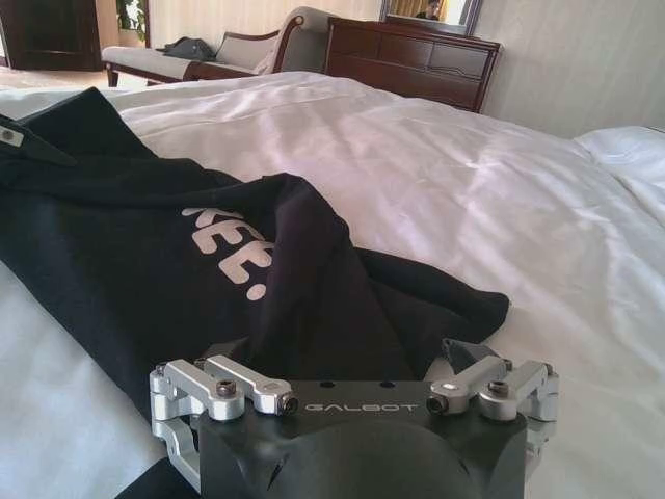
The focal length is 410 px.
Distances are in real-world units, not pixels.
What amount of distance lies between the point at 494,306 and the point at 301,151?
1.176ft

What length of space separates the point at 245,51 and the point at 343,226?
12.021 ft

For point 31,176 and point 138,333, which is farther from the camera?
point 31,176

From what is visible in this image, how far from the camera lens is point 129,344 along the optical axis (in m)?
0.209

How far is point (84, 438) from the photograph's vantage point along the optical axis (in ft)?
0.568

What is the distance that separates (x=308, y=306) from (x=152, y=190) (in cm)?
18.4

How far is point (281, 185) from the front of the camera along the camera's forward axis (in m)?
0.346

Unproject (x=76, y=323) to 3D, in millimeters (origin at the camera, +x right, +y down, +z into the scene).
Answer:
(-137, 39, 220)

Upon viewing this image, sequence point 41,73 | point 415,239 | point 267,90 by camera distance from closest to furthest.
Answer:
point 415,239 → point 267,90 → point 41,73

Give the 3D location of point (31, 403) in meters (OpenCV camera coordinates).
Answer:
(-0.135, 0.069, 0.184)

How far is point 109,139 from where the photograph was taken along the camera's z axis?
1.318 feet

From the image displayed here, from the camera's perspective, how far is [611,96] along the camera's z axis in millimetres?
2683

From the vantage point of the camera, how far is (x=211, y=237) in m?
0.313

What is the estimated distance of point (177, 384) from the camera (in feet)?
0.466

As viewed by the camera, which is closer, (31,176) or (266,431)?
(266,431)

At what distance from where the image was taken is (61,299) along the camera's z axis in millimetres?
233

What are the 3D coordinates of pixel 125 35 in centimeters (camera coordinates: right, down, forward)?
(-238.2, -255.1, 475.1)

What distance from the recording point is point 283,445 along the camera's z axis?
0.104 m

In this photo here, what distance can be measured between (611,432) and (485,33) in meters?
3.249

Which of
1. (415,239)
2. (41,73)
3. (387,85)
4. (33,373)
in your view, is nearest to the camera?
(33,373)

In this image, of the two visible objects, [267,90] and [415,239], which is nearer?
[415,239]

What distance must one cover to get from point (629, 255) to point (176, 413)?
1.510ft

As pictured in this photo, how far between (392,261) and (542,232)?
0.219 m
